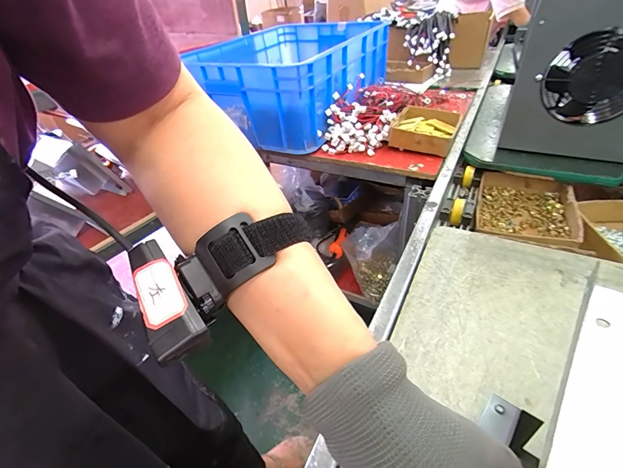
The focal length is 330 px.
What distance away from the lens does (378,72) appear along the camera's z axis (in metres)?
1.03

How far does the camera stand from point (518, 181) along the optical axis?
649 millimetres

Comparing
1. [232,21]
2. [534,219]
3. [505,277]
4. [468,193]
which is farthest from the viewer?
[232,21]

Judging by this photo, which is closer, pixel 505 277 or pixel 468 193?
pixel 505 277

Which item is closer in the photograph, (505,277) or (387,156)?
(505,277)

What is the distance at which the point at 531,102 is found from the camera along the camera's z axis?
62.0 centimetres

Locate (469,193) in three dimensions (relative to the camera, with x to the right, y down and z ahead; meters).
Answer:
(0.316, -0.080, 0.665)

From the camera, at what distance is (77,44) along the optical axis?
157 mm

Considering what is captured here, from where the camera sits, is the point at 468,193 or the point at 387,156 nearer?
the point at 468,193

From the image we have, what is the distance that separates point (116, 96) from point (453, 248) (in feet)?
1.42

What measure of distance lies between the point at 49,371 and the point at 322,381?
215 millimetres

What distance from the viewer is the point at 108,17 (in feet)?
0.53

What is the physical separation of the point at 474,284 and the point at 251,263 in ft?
1.11

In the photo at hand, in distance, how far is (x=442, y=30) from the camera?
41.49 inches

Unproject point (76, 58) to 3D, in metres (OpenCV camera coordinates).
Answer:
(-0.114, -0.085, 0.160)

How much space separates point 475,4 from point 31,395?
1881mm

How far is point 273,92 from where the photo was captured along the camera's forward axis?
0.71m

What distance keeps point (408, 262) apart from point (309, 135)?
43.6cm

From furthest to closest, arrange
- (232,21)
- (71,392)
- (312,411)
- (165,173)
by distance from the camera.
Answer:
(232,21) → (71,392) → (165,173) → (312,411)

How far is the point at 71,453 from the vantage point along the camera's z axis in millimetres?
268

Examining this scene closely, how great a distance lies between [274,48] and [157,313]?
1244 mm

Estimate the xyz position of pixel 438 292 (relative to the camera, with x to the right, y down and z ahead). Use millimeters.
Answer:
(156, 73, 408)

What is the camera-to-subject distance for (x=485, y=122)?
80.0 centimetres
